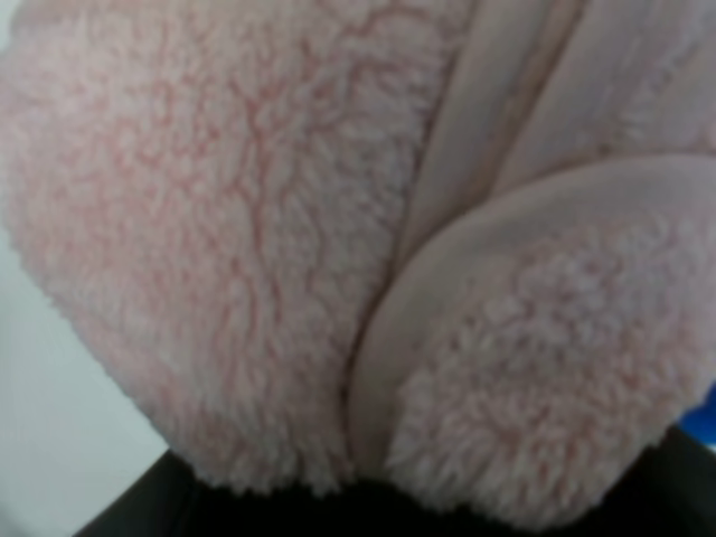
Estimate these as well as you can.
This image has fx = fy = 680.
Prompt: how far is it the point at (13, 455) to the point at (119, 453)
[a] 3 inches
[b] 2 inches
[c] 8 inches
[d] 5 inches
Response: a

Prompt: Depth estimate for the point at (85, 443), please.
[a] 31 inches
[b] 16 inches
Response: b

Prompt: the point at (125, 448) further than 30 inches from cam
[a] Yes
[b] No
Response: b

